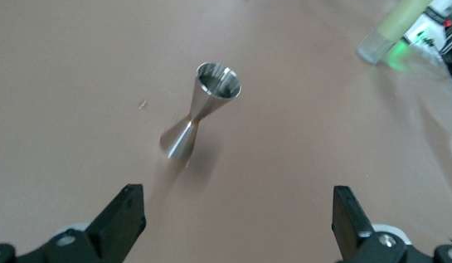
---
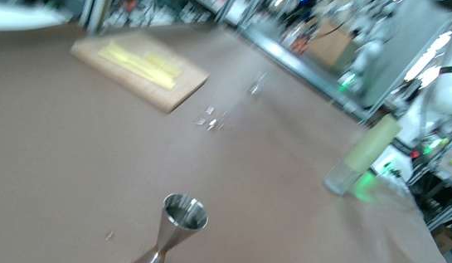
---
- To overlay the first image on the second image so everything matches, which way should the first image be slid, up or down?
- Down
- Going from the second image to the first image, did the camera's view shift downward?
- Yes
